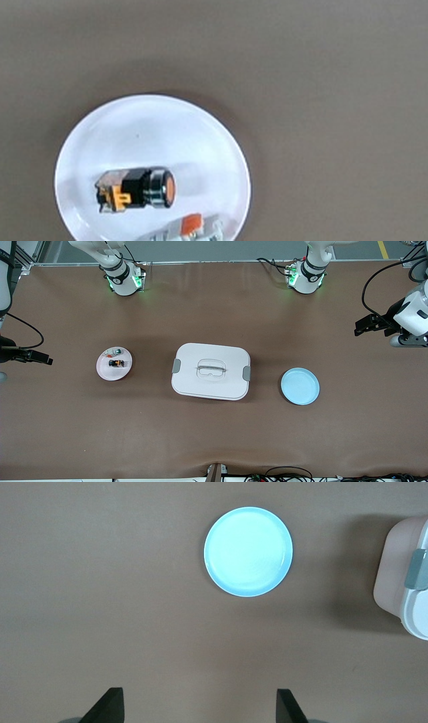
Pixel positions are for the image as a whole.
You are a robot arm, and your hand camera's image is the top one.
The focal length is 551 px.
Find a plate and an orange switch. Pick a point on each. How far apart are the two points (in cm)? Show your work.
Plate: pixel (88, 159), depth ≈ 52.4 cm
Orange switch: pixel (139, 189), depth ≈ 49.5 cm
Gap across the image ≈ 5.7 cm
Depth gap = 52.4 − 49.5 = 2.9 cm
Straight-line distance = √(gap across the image² + depth gap²) = √(5.7² + 2.9²) = 6.4 cm
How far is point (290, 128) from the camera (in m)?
0.518
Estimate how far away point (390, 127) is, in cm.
51.5
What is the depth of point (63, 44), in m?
0.508
